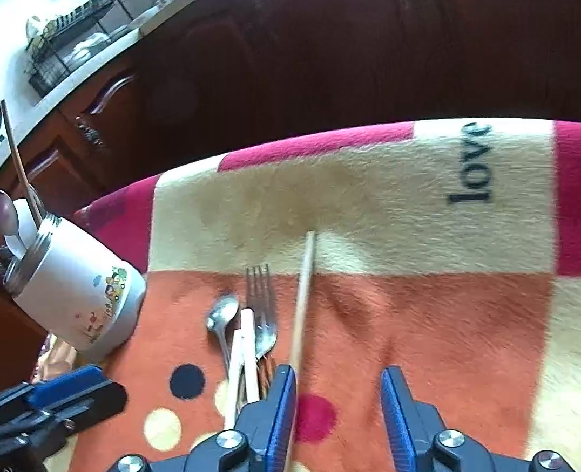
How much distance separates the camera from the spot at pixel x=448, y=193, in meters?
0.172
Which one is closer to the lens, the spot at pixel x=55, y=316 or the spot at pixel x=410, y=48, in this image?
spot at pixel x=55, y=316
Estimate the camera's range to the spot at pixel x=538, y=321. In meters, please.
0.129
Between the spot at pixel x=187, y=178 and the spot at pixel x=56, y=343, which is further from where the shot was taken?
spot at pixel x=56, y=343
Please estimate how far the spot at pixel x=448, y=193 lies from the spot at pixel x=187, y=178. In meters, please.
0.225
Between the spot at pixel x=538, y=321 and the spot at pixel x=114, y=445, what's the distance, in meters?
0.312
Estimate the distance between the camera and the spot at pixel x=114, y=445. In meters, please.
0.207
